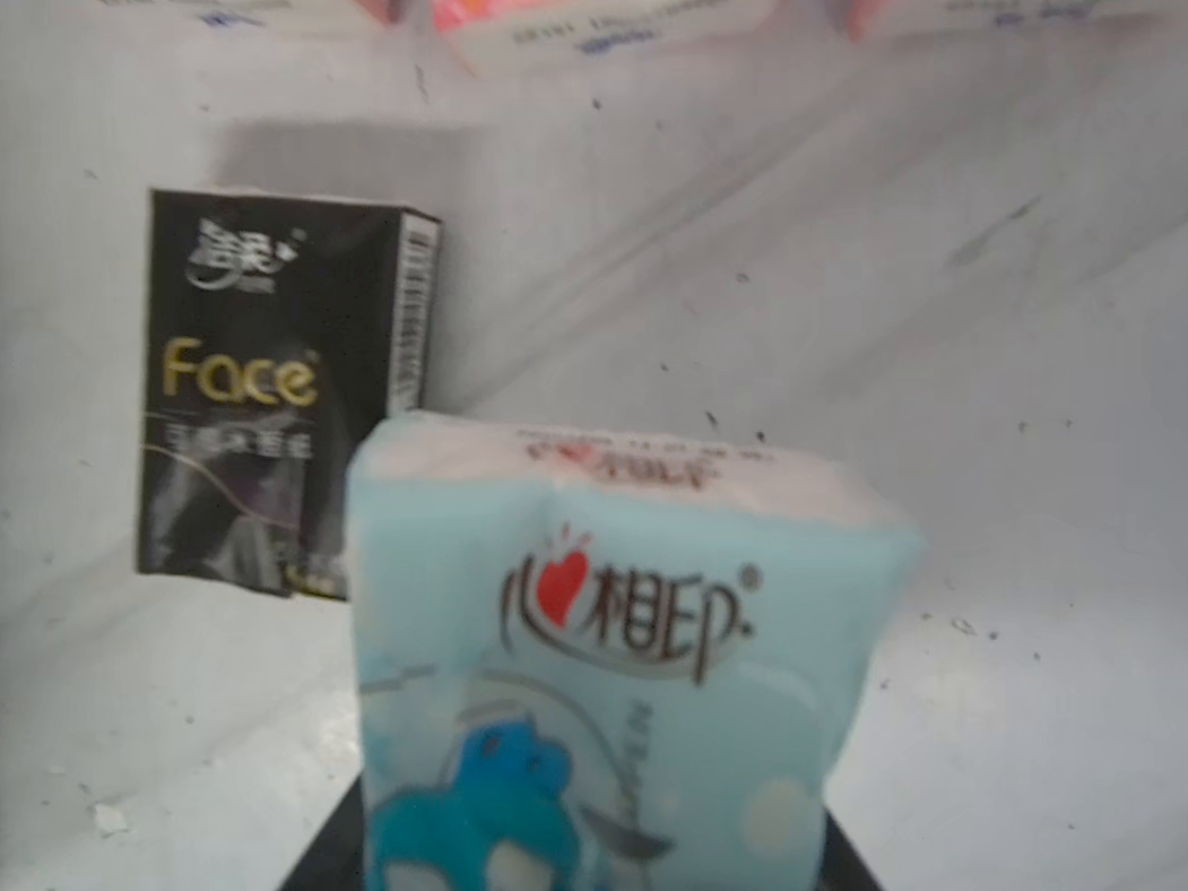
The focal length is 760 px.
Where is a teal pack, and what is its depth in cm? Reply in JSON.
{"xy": [619, 602], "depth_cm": 6.1}
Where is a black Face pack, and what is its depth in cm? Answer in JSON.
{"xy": [287, 286], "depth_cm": 12.5}
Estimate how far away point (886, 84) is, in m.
0.129
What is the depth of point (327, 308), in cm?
12.4
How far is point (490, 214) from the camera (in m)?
0.141
